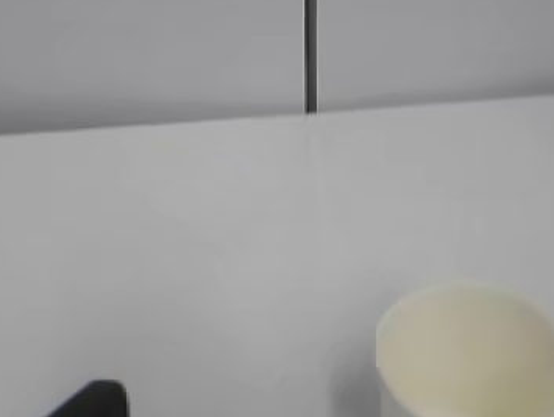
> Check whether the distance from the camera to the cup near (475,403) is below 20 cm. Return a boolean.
false
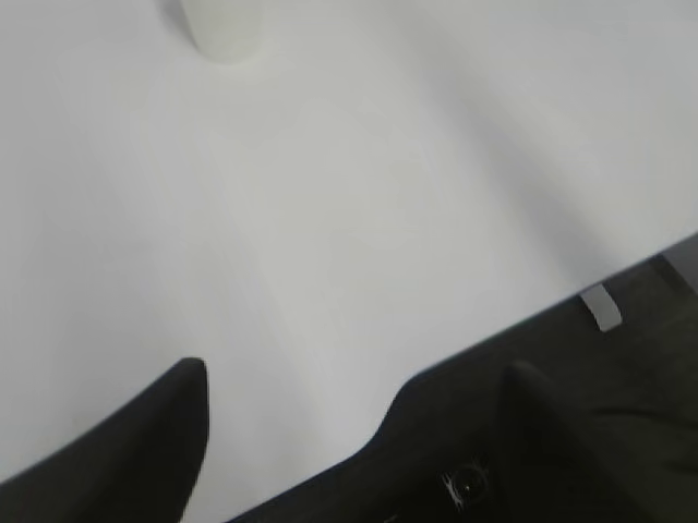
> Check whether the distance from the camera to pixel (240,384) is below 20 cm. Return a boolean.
false
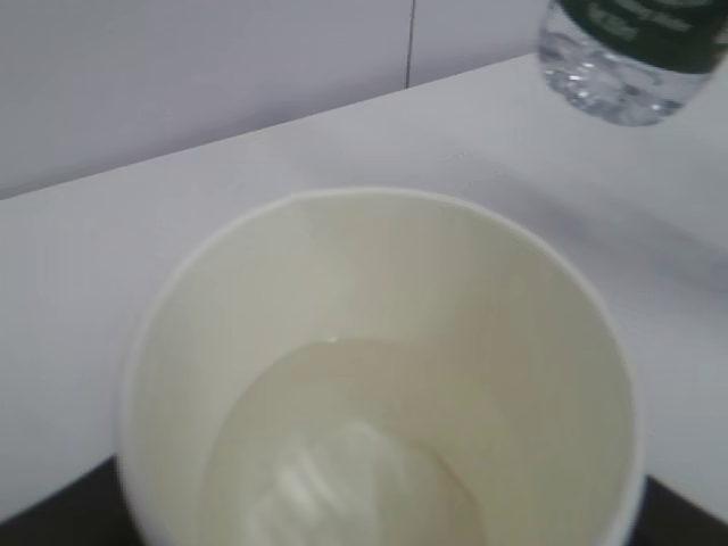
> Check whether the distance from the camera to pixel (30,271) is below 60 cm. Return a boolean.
true
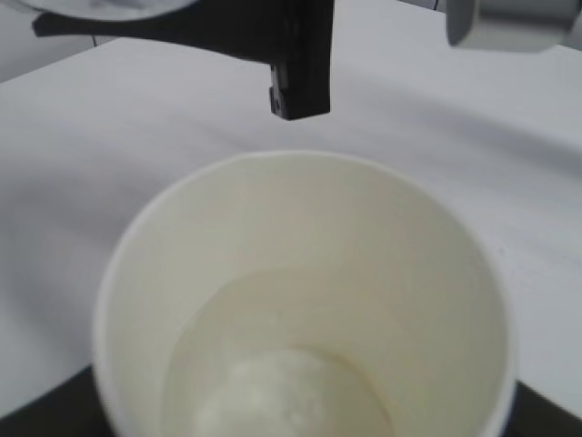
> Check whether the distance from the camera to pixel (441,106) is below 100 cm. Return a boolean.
true
